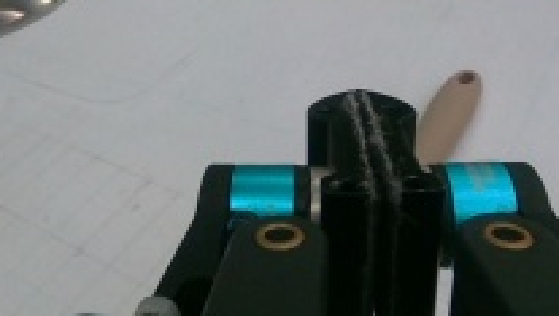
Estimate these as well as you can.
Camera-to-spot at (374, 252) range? 79 millimeters.
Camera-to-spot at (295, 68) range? 347 millimeters.
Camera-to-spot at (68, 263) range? 265 millimeters.
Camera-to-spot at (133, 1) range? 439 millimeters.
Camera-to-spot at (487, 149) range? 280 millimeters.
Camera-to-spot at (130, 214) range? 282 millimeters.
